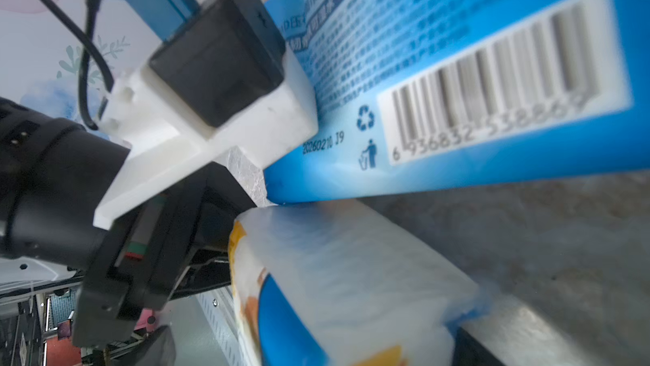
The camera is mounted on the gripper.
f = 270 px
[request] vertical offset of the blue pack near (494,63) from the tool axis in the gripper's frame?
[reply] Up 3.3 inches.
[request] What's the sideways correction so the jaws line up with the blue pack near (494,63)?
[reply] Right 1.4 inches.
